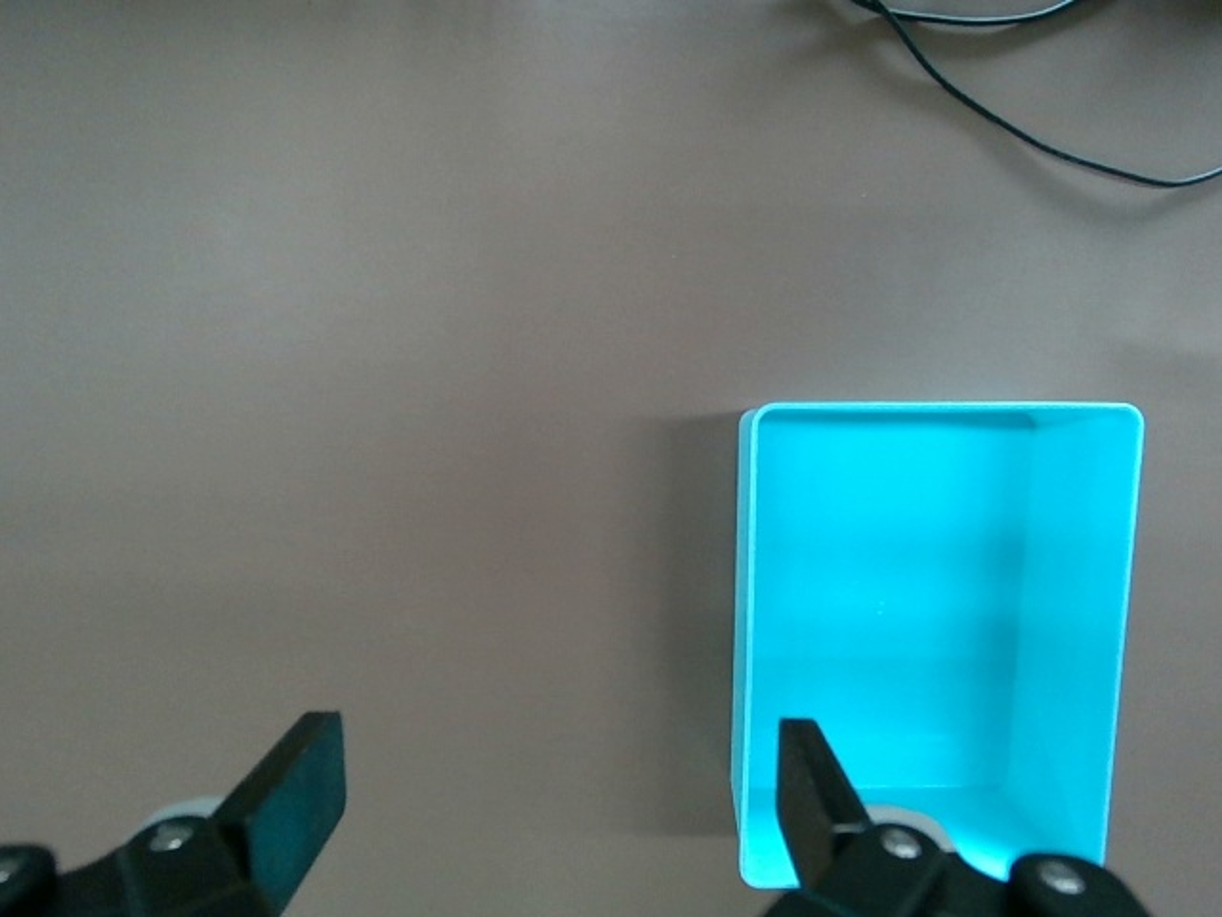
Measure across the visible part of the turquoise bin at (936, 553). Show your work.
Physical size ≈ 31.3 cm
Opposite edges: (931, 817), (942, 404)
Apparent size = √((942 − 931)² + (817 − 404)²) = 413 px
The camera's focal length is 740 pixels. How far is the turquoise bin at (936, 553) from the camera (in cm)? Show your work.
Distance from the camera = focal length × physical size ÷ apparent size = 740 × 31.3 ÷ 413 = 56.1 cm
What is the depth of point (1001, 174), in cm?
52.5
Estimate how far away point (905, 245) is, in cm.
53.0
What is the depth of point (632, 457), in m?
0.548
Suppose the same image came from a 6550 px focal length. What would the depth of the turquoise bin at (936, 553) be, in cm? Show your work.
Distance from the camera = focal length × physical size ÷ apparent size = 6550 × 31.3 ÷ 413 = 496.4 cm
